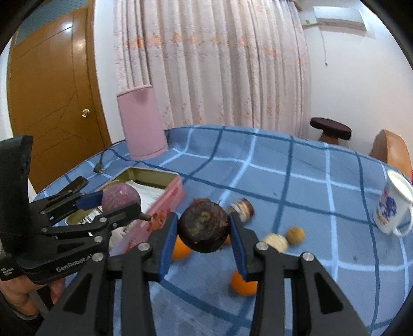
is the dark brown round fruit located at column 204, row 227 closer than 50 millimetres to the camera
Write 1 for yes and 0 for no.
0
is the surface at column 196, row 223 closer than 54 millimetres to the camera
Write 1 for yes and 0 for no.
0
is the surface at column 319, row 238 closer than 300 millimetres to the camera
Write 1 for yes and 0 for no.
1
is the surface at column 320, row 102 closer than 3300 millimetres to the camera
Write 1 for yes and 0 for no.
1
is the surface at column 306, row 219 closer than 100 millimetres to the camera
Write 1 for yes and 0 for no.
0
